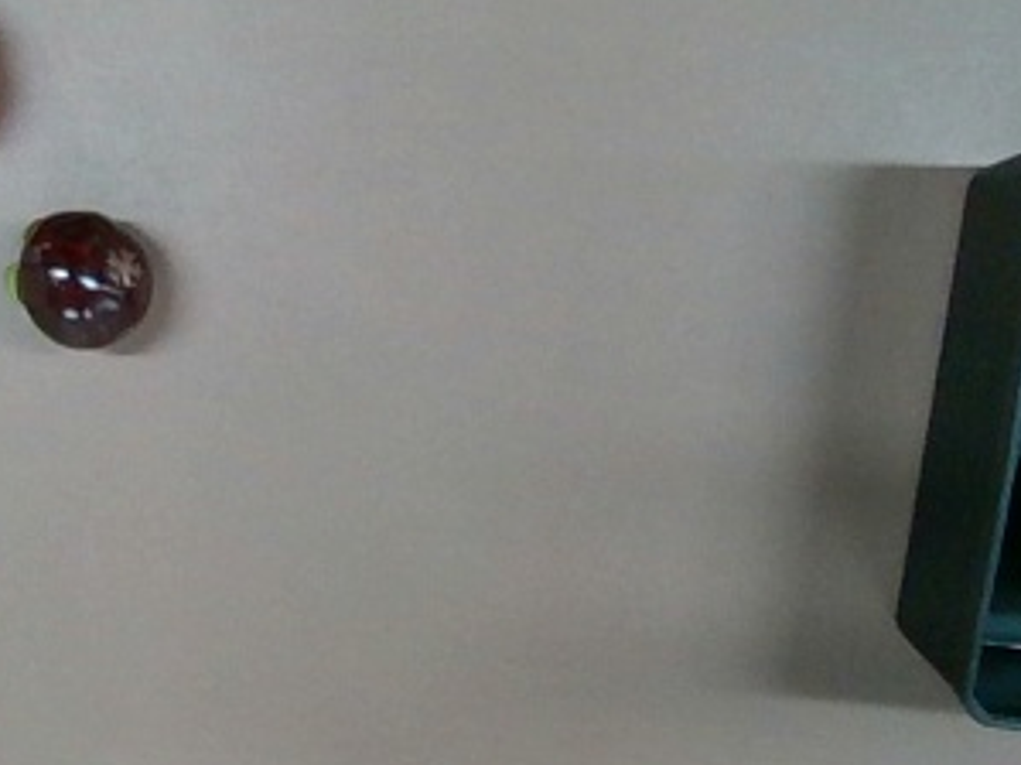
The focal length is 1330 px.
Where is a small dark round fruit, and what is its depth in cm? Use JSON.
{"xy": [80, 274], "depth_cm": 57.3}
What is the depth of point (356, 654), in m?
0.645
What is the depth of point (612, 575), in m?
0.634
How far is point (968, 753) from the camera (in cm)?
64.1
